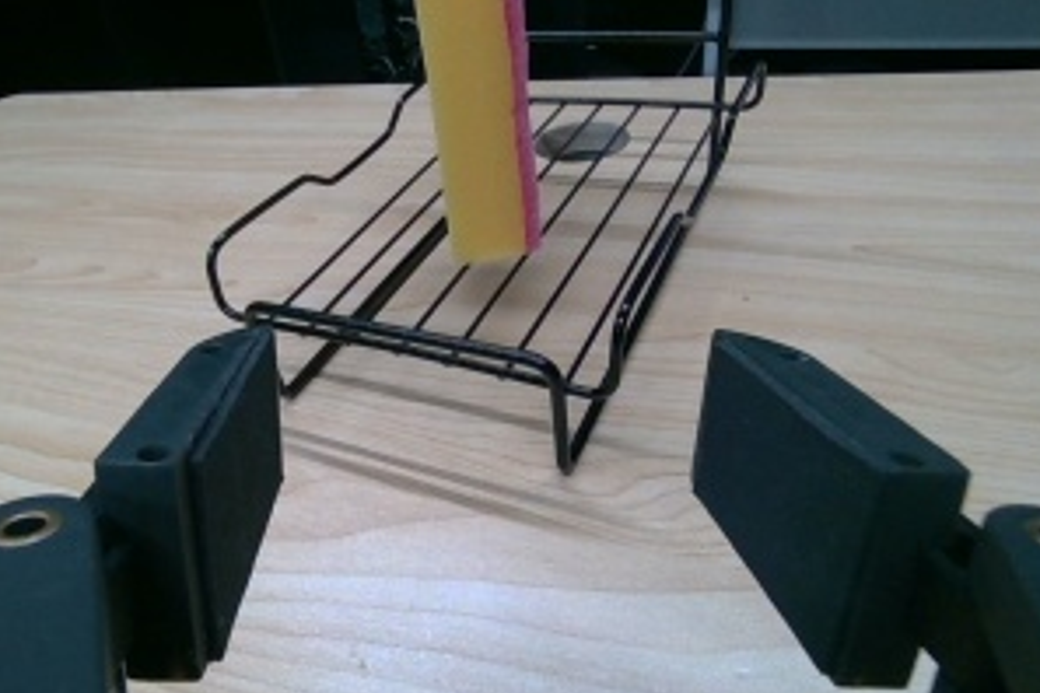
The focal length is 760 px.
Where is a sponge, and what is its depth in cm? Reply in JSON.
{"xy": [495, 218], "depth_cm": 24.8}
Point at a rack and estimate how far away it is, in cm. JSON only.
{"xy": [414, 306], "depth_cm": 31.2}
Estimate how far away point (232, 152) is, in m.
0.477
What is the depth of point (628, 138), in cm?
39.6
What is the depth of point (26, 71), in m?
1.335
